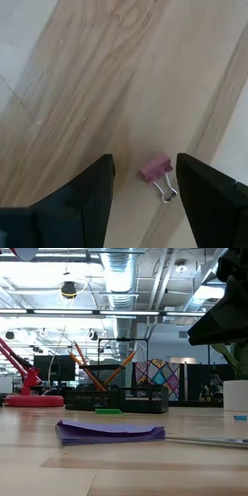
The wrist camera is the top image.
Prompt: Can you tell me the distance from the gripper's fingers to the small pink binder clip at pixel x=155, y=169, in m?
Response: 0.006m.

